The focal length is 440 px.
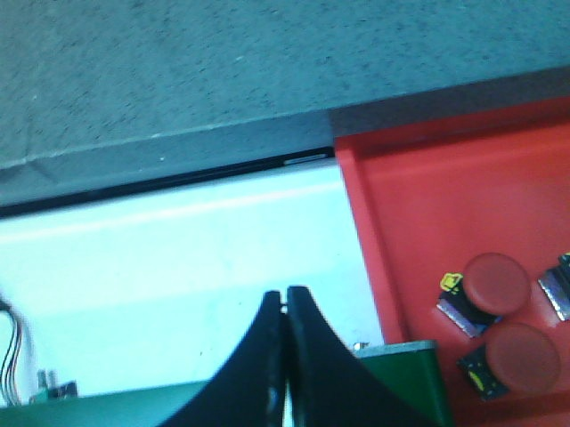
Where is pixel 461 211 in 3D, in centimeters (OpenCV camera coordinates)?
(14.6, 0.7, 35.9)

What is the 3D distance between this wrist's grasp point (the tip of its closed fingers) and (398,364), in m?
0.16

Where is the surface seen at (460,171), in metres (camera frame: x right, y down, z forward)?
(0.151, -0.027, 0.374)

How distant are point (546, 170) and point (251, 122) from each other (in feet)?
0.81

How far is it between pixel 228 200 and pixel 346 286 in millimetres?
127

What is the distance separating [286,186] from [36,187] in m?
0.20

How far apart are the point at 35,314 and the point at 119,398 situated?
0.15 meters

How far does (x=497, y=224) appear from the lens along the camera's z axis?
35.1 centimetres

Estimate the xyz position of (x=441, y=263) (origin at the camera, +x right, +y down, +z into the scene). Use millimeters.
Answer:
(124, 47, 343)

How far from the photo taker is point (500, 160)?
0.37 m

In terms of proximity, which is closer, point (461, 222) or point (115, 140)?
point (115, 140)

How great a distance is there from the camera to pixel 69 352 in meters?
0.35

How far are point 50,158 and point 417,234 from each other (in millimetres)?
284

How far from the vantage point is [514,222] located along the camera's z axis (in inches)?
13.75

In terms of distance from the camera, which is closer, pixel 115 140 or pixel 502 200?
pixel 115 140

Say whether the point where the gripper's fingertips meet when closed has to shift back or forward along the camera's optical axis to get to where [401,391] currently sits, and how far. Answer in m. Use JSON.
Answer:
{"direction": "forward", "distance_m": 0.131}

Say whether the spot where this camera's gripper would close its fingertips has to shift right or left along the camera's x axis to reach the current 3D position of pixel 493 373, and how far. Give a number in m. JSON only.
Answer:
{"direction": "right", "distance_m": 0.114}

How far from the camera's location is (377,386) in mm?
70

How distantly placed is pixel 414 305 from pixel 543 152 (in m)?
0.17

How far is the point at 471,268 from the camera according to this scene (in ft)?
0.88

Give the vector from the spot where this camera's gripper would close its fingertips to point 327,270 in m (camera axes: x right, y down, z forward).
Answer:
(0.033, 0.023, 0.237)

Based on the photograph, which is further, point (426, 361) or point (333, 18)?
point (333, 18)

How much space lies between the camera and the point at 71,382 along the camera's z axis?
1.118 ft

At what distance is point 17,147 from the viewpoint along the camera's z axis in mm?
322

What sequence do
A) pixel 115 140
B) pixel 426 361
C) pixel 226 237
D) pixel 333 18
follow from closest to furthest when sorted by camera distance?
pixel 426 361 → pixel 115 140 → pixel 333 18 → pixel 226 237

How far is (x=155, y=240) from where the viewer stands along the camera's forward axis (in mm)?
383

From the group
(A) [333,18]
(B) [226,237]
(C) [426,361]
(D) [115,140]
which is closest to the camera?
(C) [426,361]
